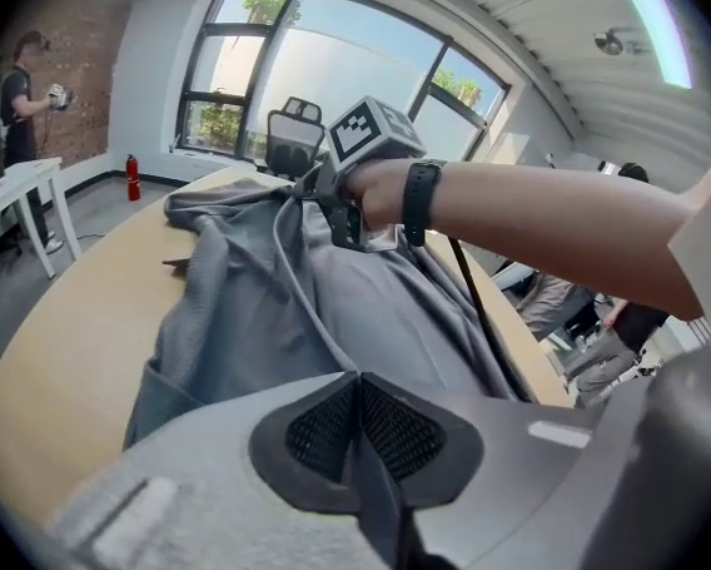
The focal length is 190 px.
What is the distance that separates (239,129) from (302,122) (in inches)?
34.65

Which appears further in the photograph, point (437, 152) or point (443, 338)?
point (437, 152)

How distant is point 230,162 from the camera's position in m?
1.535

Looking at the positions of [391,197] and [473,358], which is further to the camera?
[473,358]

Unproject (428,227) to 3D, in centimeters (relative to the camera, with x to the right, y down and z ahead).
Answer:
(5.9, -4.7, 14.3)

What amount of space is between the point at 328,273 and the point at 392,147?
0.586 ft

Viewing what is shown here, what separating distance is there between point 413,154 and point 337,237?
11.7cm

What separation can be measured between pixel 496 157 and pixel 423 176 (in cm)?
221.8

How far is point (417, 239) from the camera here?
6.00 inches

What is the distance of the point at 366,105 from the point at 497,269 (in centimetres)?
261.9

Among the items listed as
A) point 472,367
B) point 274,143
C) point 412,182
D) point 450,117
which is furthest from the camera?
point 450,117

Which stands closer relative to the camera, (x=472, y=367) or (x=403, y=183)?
(x=403, y=183)

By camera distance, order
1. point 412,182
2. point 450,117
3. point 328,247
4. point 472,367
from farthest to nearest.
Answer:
1. point 450,117
2. point 328,247
3. point 472,367
4. point 412,182

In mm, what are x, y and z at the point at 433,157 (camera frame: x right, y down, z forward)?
(907, -1475, 1833)

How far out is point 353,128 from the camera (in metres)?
0.147

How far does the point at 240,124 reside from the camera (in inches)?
54.95

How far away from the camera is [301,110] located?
3.714ft

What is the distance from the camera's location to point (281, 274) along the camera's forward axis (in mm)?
207

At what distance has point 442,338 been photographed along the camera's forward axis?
0.258 m

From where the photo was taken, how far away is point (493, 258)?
6.326ft

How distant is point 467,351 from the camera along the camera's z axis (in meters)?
0.248

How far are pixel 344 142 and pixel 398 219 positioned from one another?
0.094 m

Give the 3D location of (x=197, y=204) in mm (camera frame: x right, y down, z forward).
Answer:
(-275, -138, 254)
